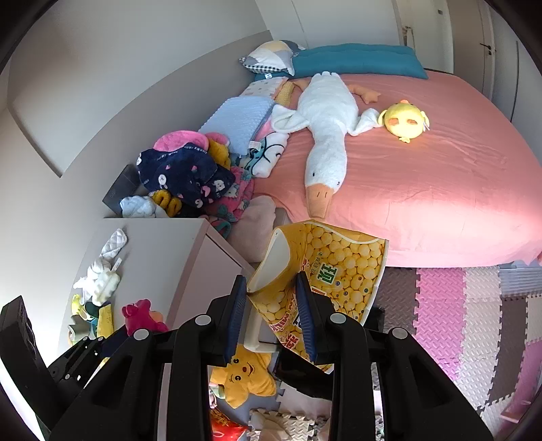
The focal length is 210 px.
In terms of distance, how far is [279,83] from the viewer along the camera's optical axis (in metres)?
1.148

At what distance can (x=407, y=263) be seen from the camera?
0.780m

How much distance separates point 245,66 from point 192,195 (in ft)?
4.423

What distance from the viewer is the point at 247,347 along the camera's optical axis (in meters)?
0.508

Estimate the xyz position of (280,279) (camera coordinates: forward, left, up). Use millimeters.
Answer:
(113, -6, -28)

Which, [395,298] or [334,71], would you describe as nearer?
[395,298]

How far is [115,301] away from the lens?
313mm

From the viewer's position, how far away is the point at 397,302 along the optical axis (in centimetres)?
77.1

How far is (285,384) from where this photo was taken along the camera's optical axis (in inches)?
29.08

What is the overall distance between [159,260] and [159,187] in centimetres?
35.0

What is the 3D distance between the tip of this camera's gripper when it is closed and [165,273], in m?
0.252

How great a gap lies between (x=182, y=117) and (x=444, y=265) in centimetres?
142.7

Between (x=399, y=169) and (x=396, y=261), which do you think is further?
(x=396, y=261)

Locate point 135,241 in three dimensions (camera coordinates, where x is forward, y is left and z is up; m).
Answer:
(0.386, 0.296, -0.029)

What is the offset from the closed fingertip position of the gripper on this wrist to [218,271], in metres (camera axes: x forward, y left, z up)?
(0.260, 0.102, -0.048)

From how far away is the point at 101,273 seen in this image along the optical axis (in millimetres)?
324

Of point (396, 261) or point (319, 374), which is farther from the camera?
point (396, 261)

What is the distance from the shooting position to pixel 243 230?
651 millimetres

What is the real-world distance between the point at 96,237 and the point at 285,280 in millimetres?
667

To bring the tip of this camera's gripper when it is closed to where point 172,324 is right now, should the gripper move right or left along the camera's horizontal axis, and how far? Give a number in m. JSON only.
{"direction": "left", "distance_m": 0.150}

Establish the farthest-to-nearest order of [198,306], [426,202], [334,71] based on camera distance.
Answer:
[334,71] → [426,202] → [198,306]

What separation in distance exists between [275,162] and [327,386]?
85.6 cm

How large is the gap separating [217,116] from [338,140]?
1.869ft

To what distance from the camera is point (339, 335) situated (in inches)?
2.64

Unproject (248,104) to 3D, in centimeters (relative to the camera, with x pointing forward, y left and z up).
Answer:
(86.0, 10.5, 58.4)

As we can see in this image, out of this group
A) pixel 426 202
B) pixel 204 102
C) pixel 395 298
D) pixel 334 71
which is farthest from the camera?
pixel 334 71

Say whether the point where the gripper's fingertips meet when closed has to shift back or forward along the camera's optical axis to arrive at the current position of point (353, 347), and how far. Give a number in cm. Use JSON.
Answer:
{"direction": "back", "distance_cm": 7.1}
